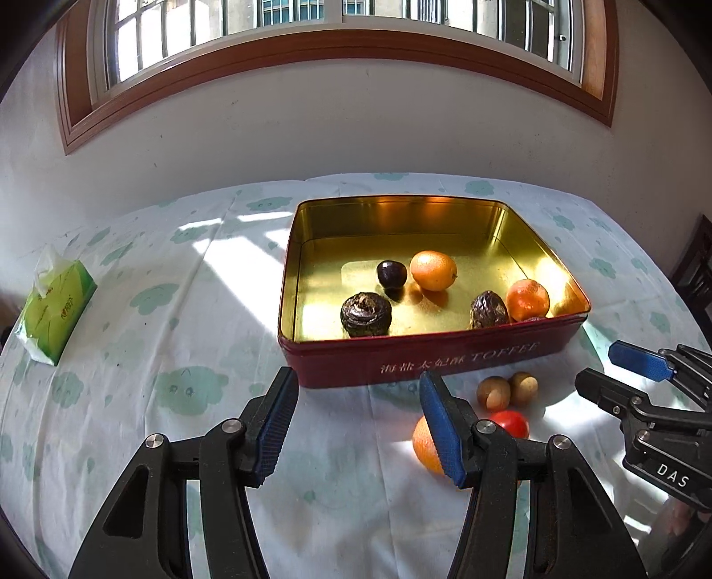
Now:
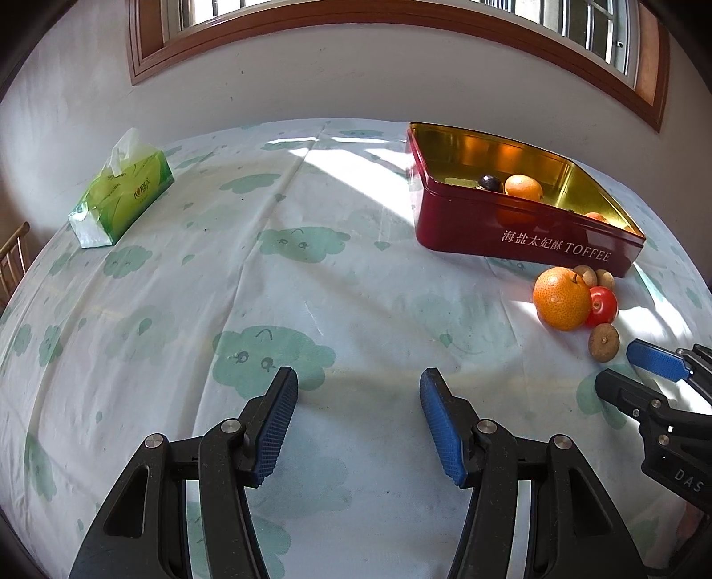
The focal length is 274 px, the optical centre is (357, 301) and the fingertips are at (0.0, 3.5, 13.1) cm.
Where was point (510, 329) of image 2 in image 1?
[381, 481]
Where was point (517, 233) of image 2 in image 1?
[399, 364]
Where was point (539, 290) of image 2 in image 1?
[416, 439]
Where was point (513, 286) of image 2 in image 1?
[394, 425]
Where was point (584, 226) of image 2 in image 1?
[495, 335]
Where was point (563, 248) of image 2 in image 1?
[468, 359]
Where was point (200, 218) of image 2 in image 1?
[114, 348]
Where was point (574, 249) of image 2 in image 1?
[484, 356]
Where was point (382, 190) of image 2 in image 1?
[267, 304]
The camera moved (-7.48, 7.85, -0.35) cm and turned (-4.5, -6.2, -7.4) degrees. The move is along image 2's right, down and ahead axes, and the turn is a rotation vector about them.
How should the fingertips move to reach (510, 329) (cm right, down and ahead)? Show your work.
Same point in image 1: (381, 481)
Lens distortion: too large to triangulate
Depth ~ 14.4 cm
Right of the camera ~ 9.1 cm
Down from the camera ~ 1.7 cm
Offset = (right, down, depth) - fingertips = (9.1, 1.7, 14.4) - (0.0, 3.5, 13.1) = (9.1, -1.8, 1.3) cm
Would the fingertips close on that exact spot? no
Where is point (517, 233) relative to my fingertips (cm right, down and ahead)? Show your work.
Same point in image 1: (399, 364)
Lens distortion: too large to triangulate
Depth ~ 16.6 cm
Right of the camera ~ 11.4 cm
Down from the camera ~ -4.8 cm
Offset = (right, down, depth) - fingertips = (11.4, -4.8, 16.6) - (0.0, 3.5, 13.1) = (11.4, -8.3, 3.5) cm
Would the fingertips close on that exact spot? no
